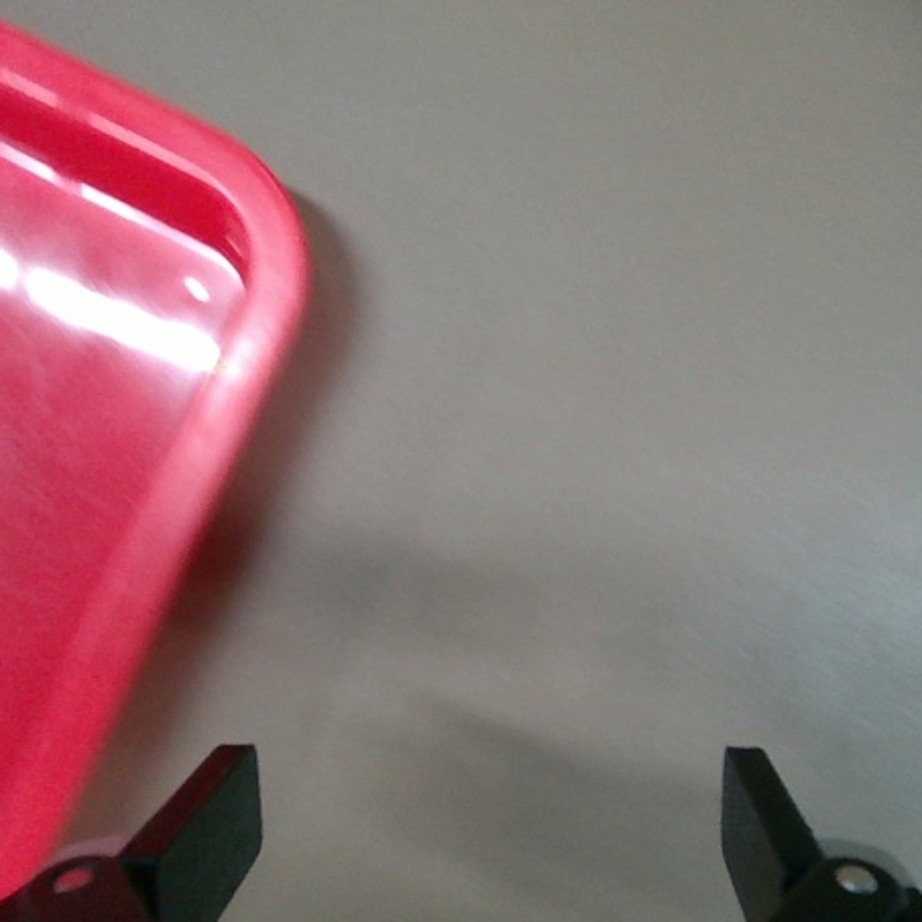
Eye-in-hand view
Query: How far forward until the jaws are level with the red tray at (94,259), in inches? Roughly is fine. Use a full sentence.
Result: Measured along the approach axis, the fingertips are short of the red tray at (94,259) by 3 in.
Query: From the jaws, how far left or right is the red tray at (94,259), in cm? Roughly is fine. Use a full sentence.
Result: Laterally, the red tray at (94,259) lies away from the gripper tips by 12 cm to the left.
